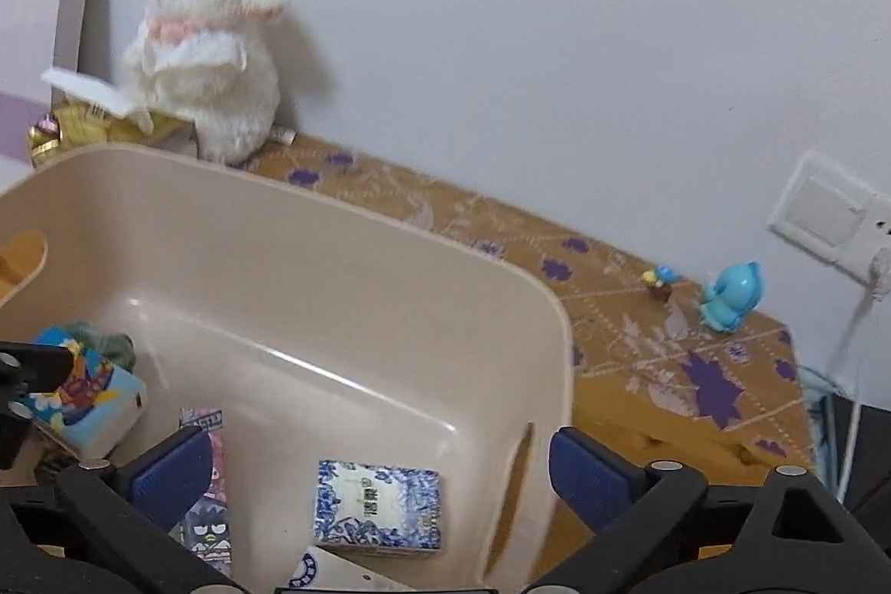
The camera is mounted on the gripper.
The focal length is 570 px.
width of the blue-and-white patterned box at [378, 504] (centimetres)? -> 6.4 cm
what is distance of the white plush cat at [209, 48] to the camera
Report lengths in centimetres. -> 44.6 cm
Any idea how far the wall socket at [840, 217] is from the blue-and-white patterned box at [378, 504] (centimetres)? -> 49.5 cm
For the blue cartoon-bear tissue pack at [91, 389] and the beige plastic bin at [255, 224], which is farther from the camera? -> the beige plastic bin
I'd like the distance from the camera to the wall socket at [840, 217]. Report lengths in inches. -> 16.4 in
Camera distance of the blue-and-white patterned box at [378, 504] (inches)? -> 10.7 in
